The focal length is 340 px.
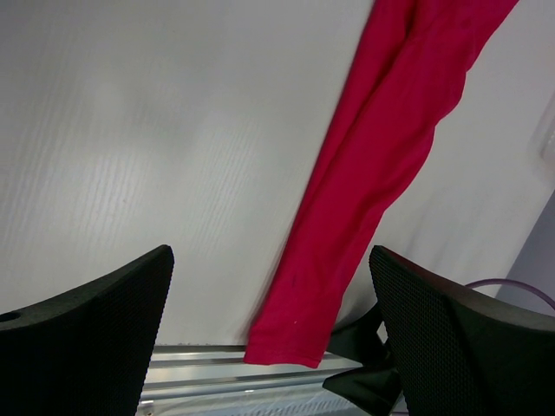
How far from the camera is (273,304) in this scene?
0.406 metres

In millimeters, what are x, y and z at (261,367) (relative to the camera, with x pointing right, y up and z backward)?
(-23, -211, -452)

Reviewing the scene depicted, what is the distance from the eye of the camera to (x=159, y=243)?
0.318 metres

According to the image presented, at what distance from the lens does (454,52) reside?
382 millimetres

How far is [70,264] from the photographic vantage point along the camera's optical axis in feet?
0.940

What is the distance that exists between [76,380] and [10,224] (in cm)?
24.0

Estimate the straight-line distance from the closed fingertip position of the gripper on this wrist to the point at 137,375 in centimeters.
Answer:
6.8

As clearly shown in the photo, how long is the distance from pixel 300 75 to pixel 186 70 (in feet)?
0.361

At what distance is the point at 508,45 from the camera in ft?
1.504

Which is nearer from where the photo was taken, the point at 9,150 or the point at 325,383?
the point at 9,150

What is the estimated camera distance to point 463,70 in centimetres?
40.2

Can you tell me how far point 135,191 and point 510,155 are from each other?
22.89 inches

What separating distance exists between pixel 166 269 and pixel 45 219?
190 mm

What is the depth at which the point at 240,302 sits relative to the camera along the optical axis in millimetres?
393

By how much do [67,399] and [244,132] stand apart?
0.271 meters

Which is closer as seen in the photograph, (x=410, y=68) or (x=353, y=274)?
(x=410, y=68)

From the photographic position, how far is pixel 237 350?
16.48 inches

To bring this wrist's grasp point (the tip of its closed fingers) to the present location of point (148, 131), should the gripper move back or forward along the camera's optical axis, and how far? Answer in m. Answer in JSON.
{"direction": "forward", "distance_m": 0.129}

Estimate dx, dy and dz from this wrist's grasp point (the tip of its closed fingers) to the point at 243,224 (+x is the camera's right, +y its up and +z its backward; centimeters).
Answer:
(-3.3, 0.3, -20.7)

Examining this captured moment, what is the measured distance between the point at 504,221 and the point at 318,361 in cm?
44.7

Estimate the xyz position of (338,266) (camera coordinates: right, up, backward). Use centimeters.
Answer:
(7.6, -7.1, -42.8)

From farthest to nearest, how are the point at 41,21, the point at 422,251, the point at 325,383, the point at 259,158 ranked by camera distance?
the point at 422,251 → the point at 325,383 → the point at 259,158 → the point at 41,21

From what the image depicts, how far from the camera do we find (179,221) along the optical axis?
320 mm

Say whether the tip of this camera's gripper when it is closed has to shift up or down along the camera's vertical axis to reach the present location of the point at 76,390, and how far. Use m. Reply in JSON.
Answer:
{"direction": "down", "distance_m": 0.022}

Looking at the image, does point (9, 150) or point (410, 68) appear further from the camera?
point (410, 68)

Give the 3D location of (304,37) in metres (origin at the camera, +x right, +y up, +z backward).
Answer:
(0.025, 0.160, -0.314)

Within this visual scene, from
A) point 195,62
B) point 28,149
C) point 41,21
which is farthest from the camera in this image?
point 195,62
